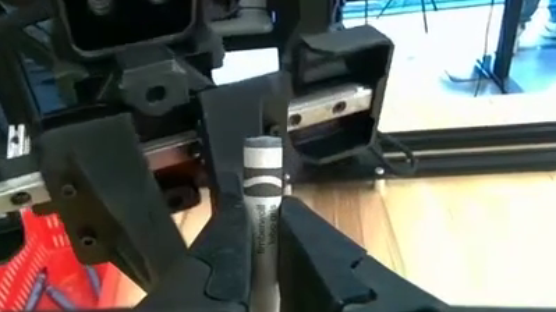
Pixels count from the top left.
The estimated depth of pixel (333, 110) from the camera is 7.2 inches.
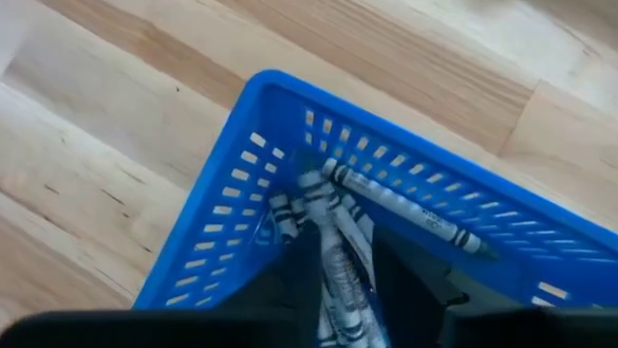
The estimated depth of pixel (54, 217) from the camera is 6.6 inches.
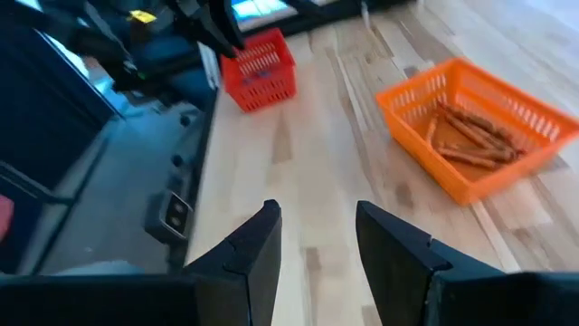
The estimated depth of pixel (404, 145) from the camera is 13.2 inches.
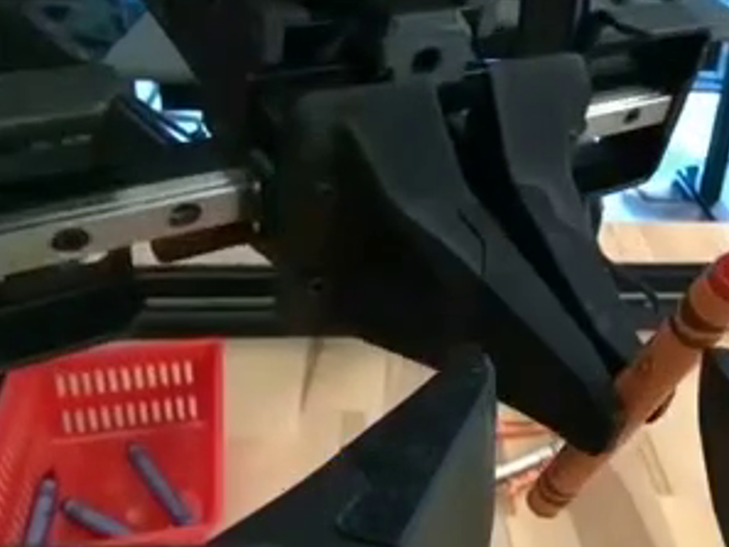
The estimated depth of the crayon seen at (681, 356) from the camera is 4.6 inches.
